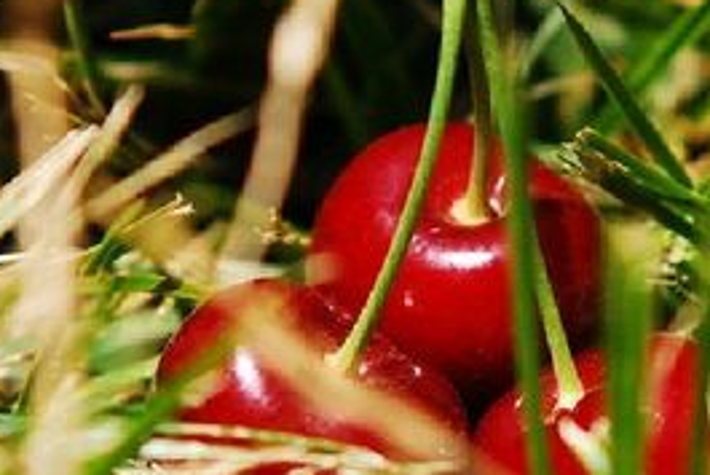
[request] Do you think the red cherry at (301, 401) or pixel (700, 135) is closer to the camera?
[reply] The red cherry at (301, 401)
[request] Guess how far pixel (497, 334) is from the lens. [inches]
[reply] 9.3in
[request] Which has the lower depth value, pixel (411, 57) or the cherry cluster at (443, 320)?
[reply] The cherry cluster at (443, 320)
[request] The red cherry at (301, 401) to the cherry cluster at (443, 320), how far? [inches]
[reply] 0.6in
